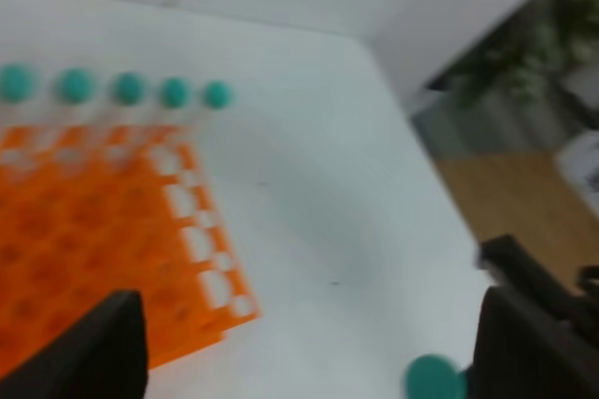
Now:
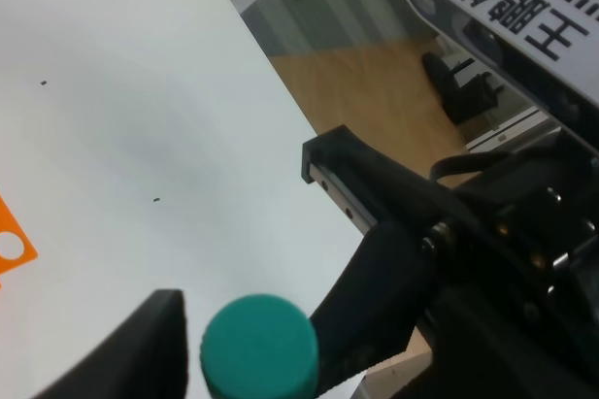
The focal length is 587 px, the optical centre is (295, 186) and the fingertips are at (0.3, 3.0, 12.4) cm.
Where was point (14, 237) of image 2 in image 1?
[247, 299]
